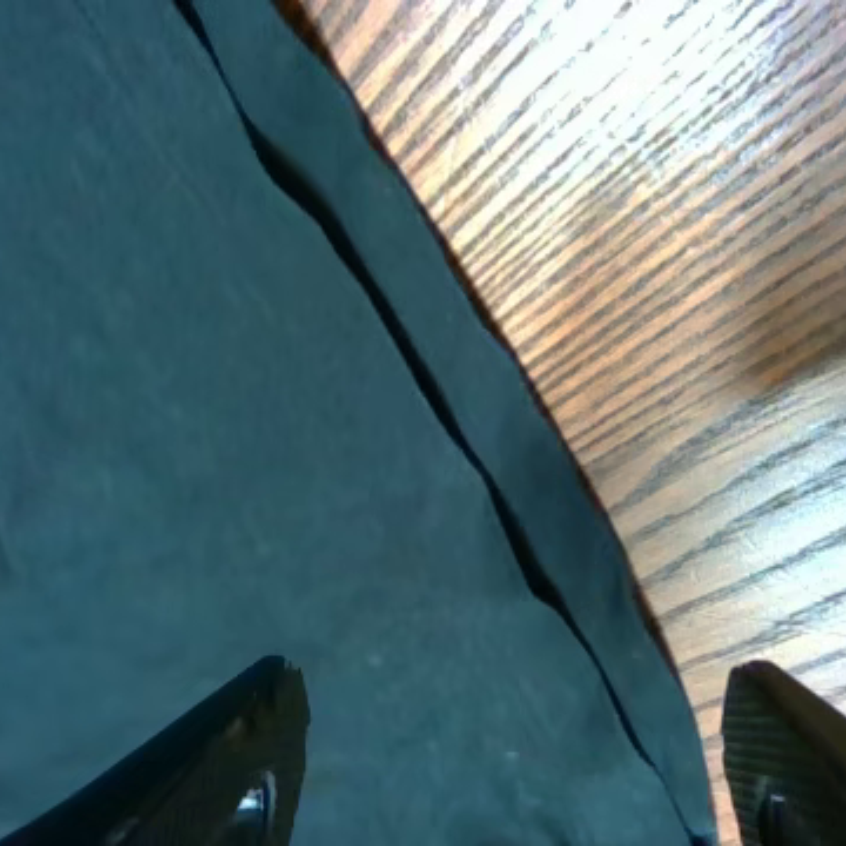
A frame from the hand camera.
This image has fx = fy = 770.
Query: The gripper tips — how far from the dark cloth at (168, 454)?
A) 46 millimeters B) 115 millimeters C) 182 millimeters D) 73 millimeters
Result: B
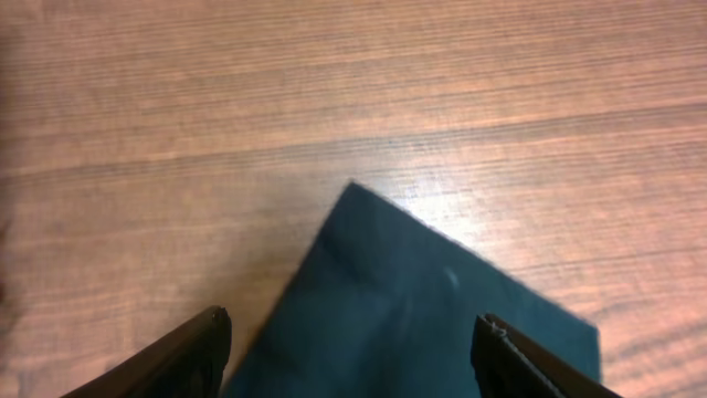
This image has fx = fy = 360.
Query: The gripper tips — how far from the black cloth at (367, 333)?
A) 67 millimeters B) 39 millimeters
Result: A
